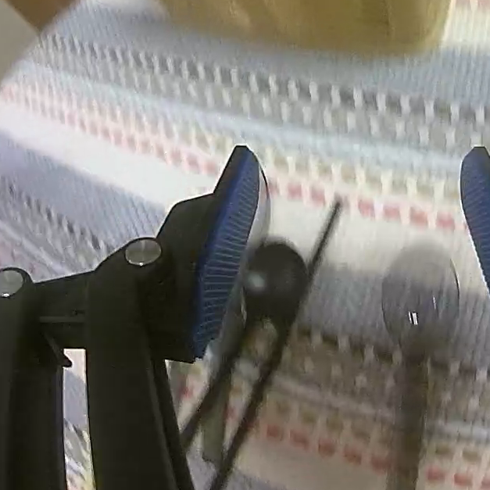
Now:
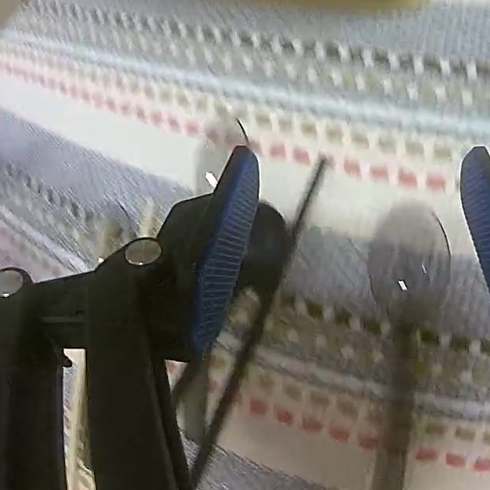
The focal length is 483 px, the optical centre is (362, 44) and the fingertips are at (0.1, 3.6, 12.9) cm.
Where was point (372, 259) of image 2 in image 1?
[385, 293]
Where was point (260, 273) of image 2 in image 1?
[277, 306]
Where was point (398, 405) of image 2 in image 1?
[408, 430]
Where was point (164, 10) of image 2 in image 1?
[182, 51]
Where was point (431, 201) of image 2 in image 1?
[441, 239]
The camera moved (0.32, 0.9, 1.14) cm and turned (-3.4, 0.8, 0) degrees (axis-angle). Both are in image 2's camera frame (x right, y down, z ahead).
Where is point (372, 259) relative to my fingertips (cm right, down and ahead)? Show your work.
In image 1: (385, 293)
Lens distortion: too large to triangulate
Depth ≈ 19.7 cm
Right of the camera ≈ 0.4 cm
Down from the camera ≈ 9.4 cm
Offset = (right, down, depth) − fingertips = (0.4, 9.4, 19.7) − (0.1, 3.6, 12.9) = (0.3, 5.8, 6.8) cm
Between the fingers? no
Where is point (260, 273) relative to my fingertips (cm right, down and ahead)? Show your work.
In image 1: (277, 306)
Lens distortion: significant, but it mostly cancels in the depth
Without the rotation = (277, 306) rotated by (3.4, -0.8, 0) degrees = (273, 271)
Shift in x = 273 − 260 = 13 px
Pixels from centre = 273 − 362 = -89 px
Depth = (focal length × move right − pixels from centre × move ahead) / shift = (483 × 0.32 − (-89) × 1.14) / 13 = (154.56 − (-101.46)) / 13 = 256.02 / 13 = 19.7 cm
Right of the camera ≈ -4.6 cm
Down from the camera ≈ 10.4 cm
Offset = (right, down, depth) − fingertips = (-4.6, 10.4, 19.7) − (0.1, 3.6, 12.9) = (-4.7, 6.8, 6.8) cm
Between the fingers? no
